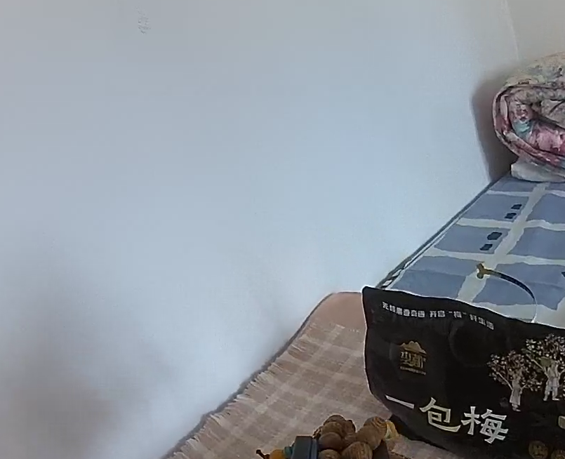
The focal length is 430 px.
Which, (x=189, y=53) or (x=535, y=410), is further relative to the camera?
(x=189, y=53)

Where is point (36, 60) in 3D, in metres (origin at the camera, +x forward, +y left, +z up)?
(0.337, 0.229, 0.172)

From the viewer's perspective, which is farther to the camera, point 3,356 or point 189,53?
point 189,53

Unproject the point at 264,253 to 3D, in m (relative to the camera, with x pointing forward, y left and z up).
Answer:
(0.527, 0.021, -0.028)

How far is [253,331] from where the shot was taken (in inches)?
20.22

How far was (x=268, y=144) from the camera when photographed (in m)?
0.53

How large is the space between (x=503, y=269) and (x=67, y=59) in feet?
2.04

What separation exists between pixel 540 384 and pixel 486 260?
1.423 feet

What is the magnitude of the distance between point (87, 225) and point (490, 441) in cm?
39.5

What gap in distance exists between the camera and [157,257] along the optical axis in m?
0.43

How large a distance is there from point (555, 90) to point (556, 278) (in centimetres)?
50.5

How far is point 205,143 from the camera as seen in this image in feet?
1.54

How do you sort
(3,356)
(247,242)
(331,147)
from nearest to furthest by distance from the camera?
(3,356)
(247,242)
(331,147)

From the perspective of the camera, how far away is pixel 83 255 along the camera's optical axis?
1.240ft

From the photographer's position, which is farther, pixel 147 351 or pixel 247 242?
pixel 247 242

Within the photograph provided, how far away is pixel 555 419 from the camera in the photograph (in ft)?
0.74

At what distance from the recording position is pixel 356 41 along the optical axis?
0.64 metres

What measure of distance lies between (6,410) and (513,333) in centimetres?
42.0

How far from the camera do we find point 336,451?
0.344 feet

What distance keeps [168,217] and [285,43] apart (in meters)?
0.28

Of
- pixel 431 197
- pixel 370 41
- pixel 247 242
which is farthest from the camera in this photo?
pixel 431 197

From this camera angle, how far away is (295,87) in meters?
0.56

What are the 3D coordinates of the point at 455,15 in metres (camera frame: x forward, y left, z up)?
(0.878, -0.376, 0.532)
